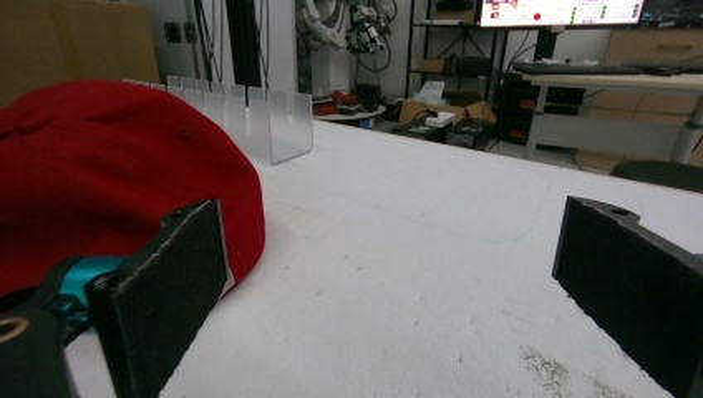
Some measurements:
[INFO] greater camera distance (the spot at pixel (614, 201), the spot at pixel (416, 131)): The spot at pixel (416, 131)
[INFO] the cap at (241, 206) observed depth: 217 millimetres
